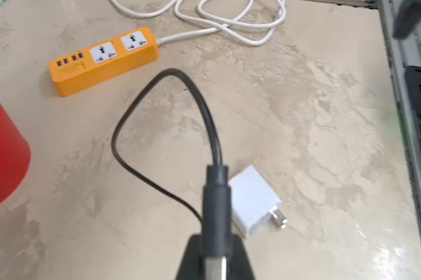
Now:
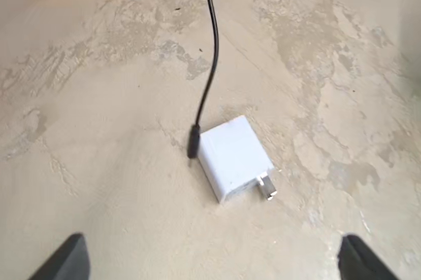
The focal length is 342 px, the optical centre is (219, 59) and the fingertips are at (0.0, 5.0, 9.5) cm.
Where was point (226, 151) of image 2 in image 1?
[242, 195]
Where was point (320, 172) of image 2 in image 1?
[318, 198]
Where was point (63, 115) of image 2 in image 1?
[113, 193]
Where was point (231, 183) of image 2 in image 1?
[250, 219]
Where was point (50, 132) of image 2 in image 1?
[105, 208]
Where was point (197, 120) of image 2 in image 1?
[216, 176]
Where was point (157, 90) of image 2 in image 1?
[181, 158]
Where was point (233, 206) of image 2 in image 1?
[256, 238]
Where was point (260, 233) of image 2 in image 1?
[280, 255]
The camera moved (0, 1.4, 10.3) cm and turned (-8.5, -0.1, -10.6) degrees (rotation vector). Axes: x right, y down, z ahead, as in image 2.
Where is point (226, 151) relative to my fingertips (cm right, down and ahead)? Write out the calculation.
Match in image 1: (242, 195)
Lens distortion: small, but non-square pixels can throw off triangulation
Estimated depth ≈ 28.2 cm
Right of the camera ≈ 0.6 cm
Down from the camera ≈ 7.1 cm
From the fingertips = (right, down, depth) - fingertips = (0.6, 7.1, 28.2) - (0.0, 5.0, 9.5) = (0.6, 2.1, 18.7) cm
Between the fingers? no
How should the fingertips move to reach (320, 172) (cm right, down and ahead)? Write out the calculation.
Match in image 1: (318, 198)
Lens distortion: small, but non-square pixels can throw off triangulation
Estimated depth ≈ 31.1 cm
Right of the camera ≈ 9.2 cm
Down from the camera ≈ 9.7 cm
From the fingertips = (right, down, depth) - fingertips = (9.2, 9.7, 31.1) - (0.0, 5.0, 9.5) = (9.2, 4.7, 21.6) cm
Between the fingers? no
